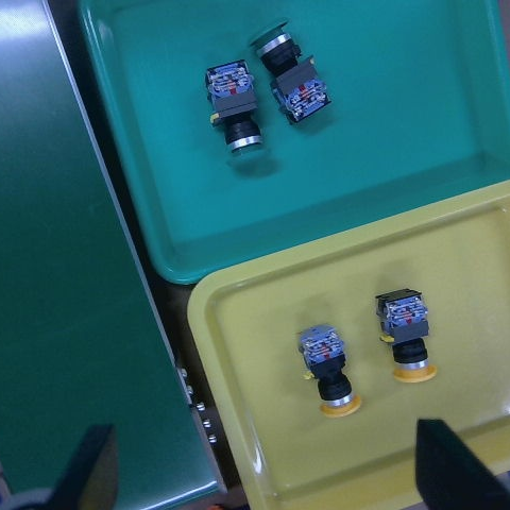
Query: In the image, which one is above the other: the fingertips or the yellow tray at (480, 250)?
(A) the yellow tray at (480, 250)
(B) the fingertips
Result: (A)
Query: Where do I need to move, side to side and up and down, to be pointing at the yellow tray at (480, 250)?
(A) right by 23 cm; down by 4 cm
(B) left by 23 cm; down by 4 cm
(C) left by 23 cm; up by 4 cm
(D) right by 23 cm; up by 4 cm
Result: (D)
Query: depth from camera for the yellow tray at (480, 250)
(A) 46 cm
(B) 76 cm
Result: (A)
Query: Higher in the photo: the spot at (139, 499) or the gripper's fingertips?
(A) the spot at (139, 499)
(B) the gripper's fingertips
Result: (B)
